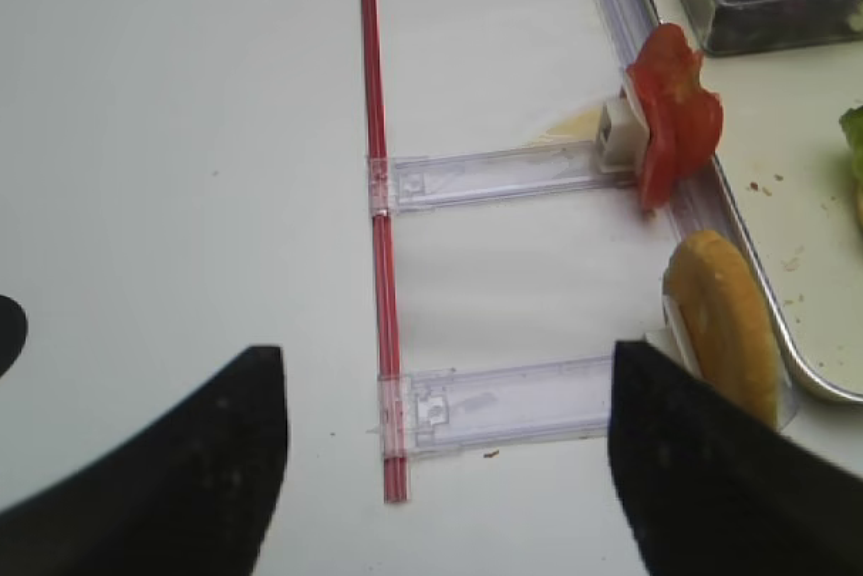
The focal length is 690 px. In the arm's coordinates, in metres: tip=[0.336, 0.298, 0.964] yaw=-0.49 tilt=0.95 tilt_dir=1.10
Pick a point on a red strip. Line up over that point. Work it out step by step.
Red strip: pixel (387, 310)
Where the gripper would land: (457, 569)
Offset right in the image ≈ -0.035 m
Offset up in the image ≈ 0.122 m
Image right, in the arm's axes = (cos(yaw), sin(yaw)) = (cos(-0.49), sin(-0.49)) = (0.882, -0.471)
Image up, in the arm's axes = (-sin(yaw), cos(yaw)) = (0.471, 0.882)
Move = offset right × image right + offset up × image up = -0.035 × (0.882, -0.471) + 0.122 × (0.471, 0.882) = (0.027, 0.124) m
Goal = tip + move = (0.336, 0.298) + (0.027, 0.124) = (0.363, 0.422) m
Distance to move = √(0.027² + 0.124²) = 0.127 m
Lined up before moving (within 0.02 m)? 0.127 ≥ 0.02, so no
